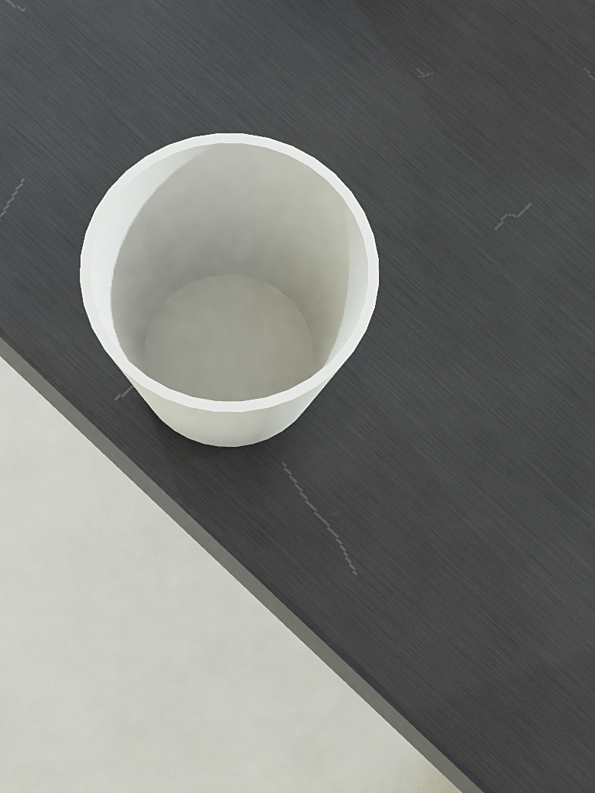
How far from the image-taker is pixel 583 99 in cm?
69.9

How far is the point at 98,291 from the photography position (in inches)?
23.72

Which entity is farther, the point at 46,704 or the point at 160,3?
the point at 46,704

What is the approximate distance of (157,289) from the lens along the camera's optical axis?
0.66 meters

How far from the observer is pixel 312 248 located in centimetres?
63.7

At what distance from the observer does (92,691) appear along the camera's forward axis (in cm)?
148.0

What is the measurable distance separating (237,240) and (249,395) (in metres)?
0.05

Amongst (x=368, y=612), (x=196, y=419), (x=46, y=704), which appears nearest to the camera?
(x=196, y=419)

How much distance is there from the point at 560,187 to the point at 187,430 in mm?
150

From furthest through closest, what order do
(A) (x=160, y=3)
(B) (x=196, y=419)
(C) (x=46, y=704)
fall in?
(C) (x=46, y=704) > (A) (x=160, y=3) > (B) (x=196, y=419)

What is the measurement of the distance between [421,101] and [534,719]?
8.06 inches

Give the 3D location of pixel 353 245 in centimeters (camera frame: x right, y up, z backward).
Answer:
(1.6, 4.3, -60.9)

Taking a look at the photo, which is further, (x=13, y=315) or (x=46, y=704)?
(x=46, y=704)

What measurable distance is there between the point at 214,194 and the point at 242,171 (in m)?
0.01

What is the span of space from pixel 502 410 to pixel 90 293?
14.6cm

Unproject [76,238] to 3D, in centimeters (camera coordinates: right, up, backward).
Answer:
(-7.0, 5.0, -67.8)

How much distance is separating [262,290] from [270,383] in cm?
3.1

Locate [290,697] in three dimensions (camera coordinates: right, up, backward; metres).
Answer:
(-0.005, -0.209, -1.483)

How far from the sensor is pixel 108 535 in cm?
151.4

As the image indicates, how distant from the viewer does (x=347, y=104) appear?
696mm

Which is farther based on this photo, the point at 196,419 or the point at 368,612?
the point at 368,612

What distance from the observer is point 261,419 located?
1.985 ft

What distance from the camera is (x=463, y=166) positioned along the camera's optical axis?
27.17 inches
